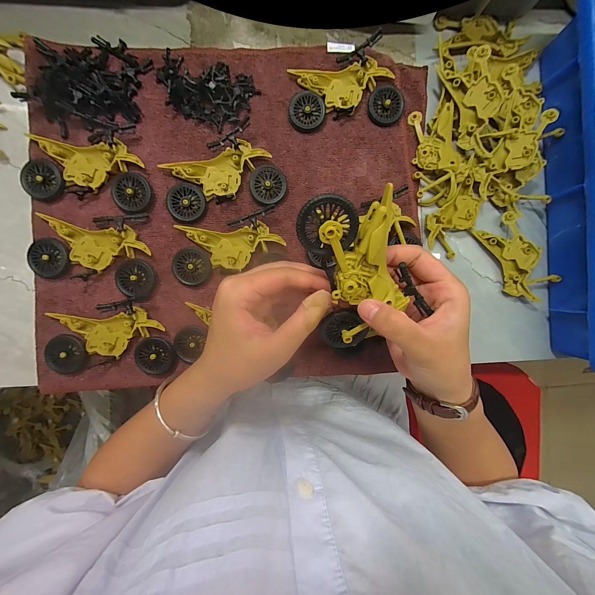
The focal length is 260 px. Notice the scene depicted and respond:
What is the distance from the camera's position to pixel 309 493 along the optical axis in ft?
0.60

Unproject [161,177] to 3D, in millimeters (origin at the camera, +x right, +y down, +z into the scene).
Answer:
(-136, -121, 264)

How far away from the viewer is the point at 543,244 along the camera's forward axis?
300mm

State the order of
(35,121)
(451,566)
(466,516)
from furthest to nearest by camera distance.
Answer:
1. (35,121)
2. (466,516)
3. (451,566)

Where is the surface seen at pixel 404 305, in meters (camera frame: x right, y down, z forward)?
(0.076, 0.006, 0.187)

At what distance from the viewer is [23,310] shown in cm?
25.9

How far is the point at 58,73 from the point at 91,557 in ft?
1.21

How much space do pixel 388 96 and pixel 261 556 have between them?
392 millimetres

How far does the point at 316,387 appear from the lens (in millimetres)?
324

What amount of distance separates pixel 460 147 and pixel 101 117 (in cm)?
36.6

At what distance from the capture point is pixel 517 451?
22.80 inches

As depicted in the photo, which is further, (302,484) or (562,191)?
(562,191)

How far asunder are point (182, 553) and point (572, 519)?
0.30 m

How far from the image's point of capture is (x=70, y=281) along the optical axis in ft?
0.85

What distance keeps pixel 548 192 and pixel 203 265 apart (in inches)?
15.15

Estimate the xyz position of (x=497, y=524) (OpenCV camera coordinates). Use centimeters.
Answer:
(13.8, 15.7, 18.1)

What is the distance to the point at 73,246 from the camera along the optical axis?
9.96 inches

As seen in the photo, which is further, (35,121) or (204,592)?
(35,121)

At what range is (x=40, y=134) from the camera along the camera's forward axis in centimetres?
25.4

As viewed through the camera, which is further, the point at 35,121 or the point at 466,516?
the point at 35,121

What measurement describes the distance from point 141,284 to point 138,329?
44mm

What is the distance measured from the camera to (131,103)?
0.849ft

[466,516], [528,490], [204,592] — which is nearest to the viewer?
[204,592]
